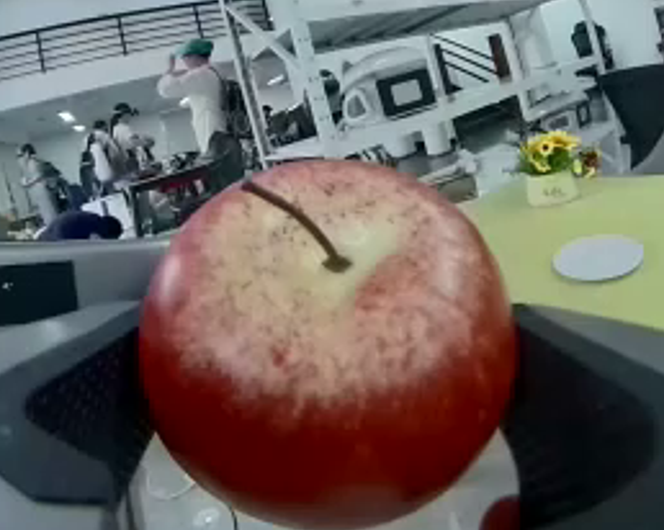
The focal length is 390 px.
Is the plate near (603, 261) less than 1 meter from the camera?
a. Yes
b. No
a. Yes
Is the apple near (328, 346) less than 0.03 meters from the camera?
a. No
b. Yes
a. No
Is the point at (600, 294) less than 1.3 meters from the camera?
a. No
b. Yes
b. Yes
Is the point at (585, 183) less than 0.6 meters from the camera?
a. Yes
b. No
b. No
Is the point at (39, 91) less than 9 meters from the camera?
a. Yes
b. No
a. Yes
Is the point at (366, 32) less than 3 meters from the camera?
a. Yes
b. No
a. Yes
